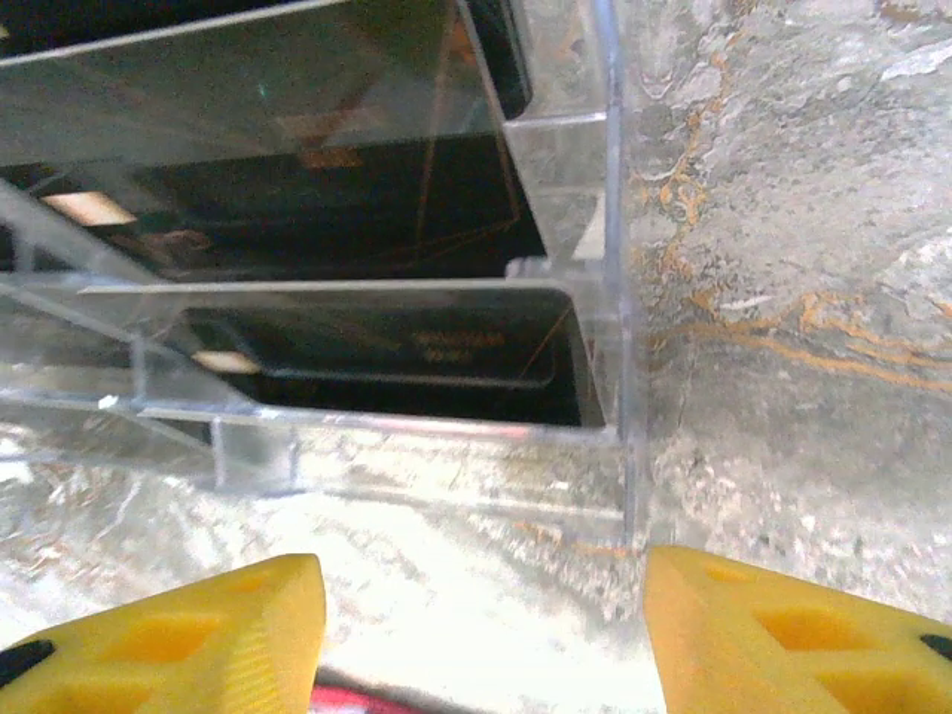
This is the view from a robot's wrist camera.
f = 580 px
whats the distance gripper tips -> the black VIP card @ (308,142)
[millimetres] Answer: 69
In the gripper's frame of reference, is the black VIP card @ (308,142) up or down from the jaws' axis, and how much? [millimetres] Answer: up 65
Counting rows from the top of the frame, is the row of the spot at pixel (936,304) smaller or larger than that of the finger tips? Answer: smaller
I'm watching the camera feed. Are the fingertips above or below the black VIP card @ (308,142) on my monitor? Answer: below
